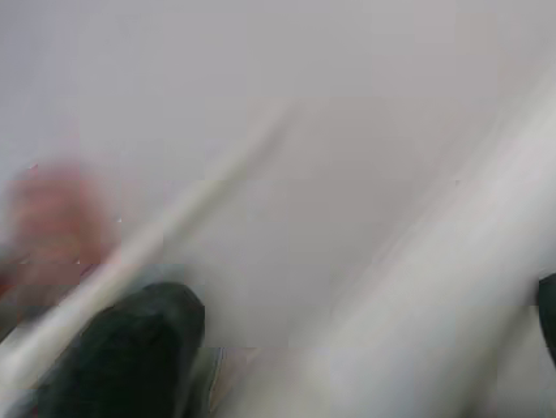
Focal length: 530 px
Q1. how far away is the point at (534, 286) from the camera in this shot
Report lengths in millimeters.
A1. ~93 millimeters.

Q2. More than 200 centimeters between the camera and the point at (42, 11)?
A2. No.

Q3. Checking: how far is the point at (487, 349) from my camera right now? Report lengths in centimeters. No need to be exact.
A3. ~9 centimeters.

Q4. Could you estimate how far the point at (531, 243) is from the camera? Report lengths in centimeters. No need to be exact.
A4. ~9 centimeters.

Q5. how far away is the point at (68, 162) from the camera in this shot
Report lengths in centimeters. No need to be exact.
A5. ~90 centimeters.

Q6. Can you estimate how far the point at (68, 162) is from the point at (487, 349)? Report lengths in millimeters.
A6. ~896 millimeters.

